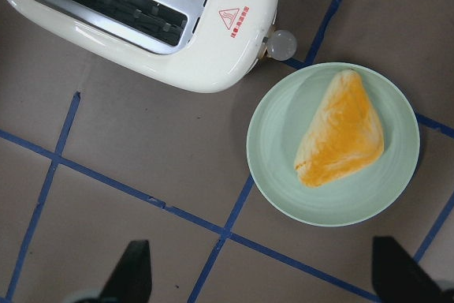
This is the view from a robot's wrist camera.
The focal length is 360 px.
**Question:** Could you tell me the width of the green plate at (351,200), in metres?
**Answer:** 0.198

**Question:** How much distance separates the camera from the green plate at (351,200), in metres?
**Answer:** 0.449

